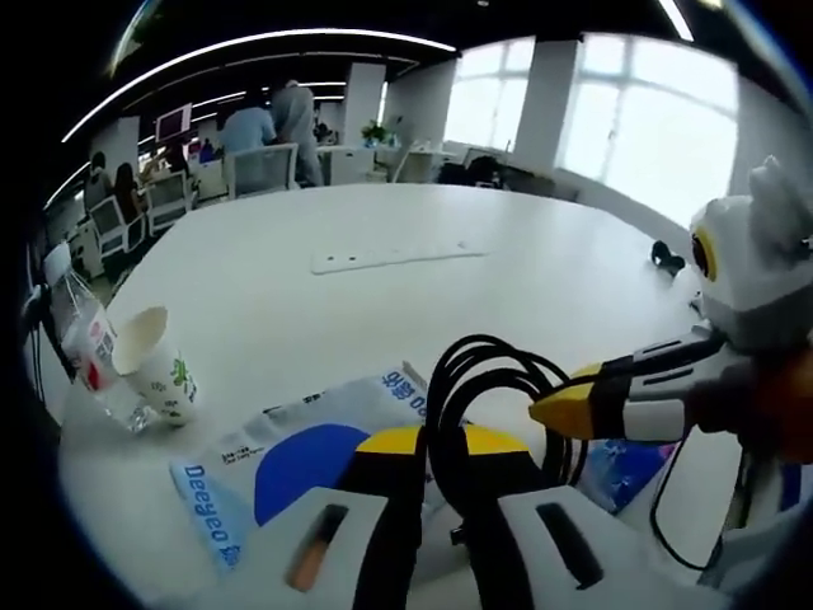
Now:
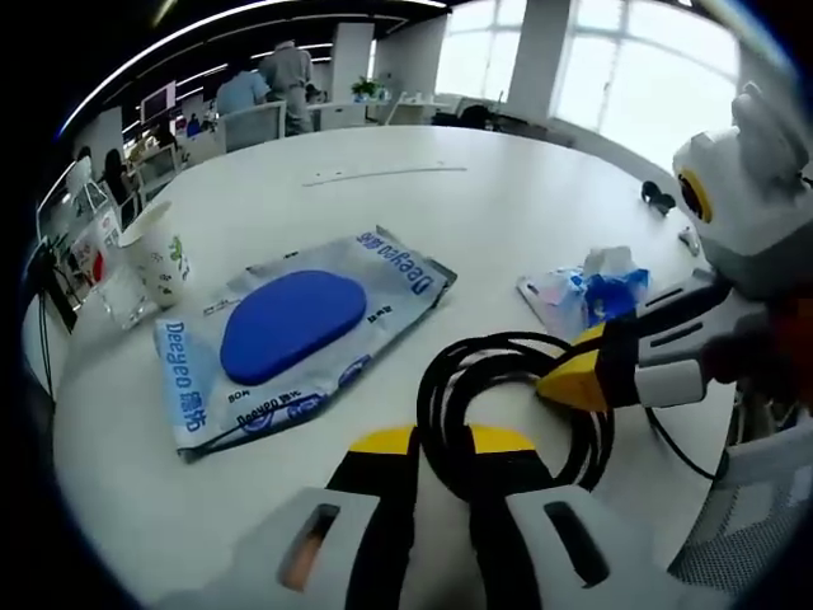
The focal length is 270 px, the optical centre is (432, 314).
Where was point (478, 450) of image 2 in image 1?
on the gripper
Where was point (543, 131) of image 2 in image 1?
[549, 184]
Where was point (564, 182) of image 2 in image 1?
[581, 260]
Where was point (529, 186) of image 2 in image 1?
[549, 273]
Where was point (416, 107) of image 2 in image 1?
[425, 155]
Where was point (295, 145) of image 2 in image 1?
[304, 203]
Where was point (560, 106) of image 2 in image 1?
[566, 156]
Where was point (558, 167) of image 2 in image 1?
[572, 237]
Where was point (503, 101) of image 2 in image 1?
[510, 150]
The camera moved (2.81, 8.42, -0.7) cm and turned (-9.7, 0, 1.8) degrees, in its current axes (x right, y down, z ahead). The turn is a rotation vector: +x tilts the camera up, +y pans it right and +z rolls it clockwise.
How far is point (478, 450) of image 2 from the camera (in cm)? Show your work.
In image 1: it moves with the camera, so can't triangulate
Depth ≈ 8.4 cm
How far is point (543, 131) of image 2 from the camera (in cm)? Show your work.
In image 1: (549, 184)
Lens distortion: too large to triangulate
Depth ≈ 185.3 cm
